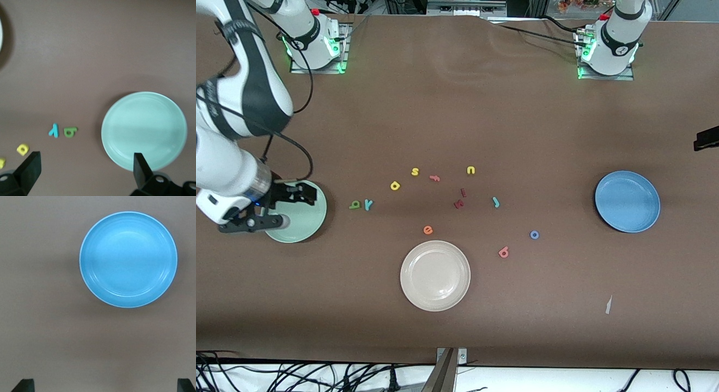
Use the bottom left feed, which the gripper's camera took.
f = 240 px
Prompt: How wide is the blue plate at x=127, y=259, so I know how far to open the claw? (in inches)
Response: 7.8 inches

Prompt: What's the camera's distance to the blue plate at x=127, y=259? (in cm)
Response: 50.2 centimetres

